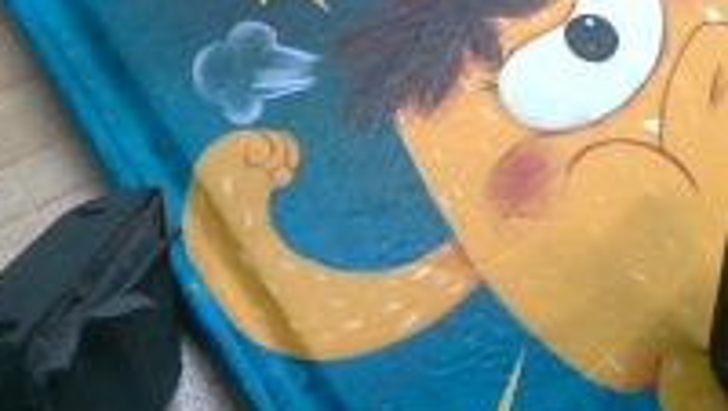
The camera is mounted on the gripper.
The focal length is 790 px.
Question: What's the camera depth reading for point (x=551, y=63) in centimetres? Format: JSON
Answer: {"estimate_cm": 11.4}

Question: What's the camera depth reading for point (x=413, y=285) in centimetres? Format: JSON
Answer: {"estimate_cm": 9.7}

Question: What's the camera depth reading for point (x=726, y=107) in centimetres? Format: JSON
Answer: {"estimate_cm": 11.6}

Question: What's the camera depth reading for point (x=616, y=350) in centimetres? Format: JSON
Answer: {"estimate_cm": 9.7}

Question: What's the camera depth reading for point (x=558, y=212) in centimetres? Format: JSON
Answer: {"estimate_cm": 10.4}

Question: What's the camera depth reading for point (x=85, y=220) in centimetres? Format: JSON
Answer: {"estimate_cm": 8.1}

Question: how far point (x=551, y=63) from point (x=616, y=350)
Report lengths in centimetres. Format: JSON
Answer: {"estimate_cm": 4.2}

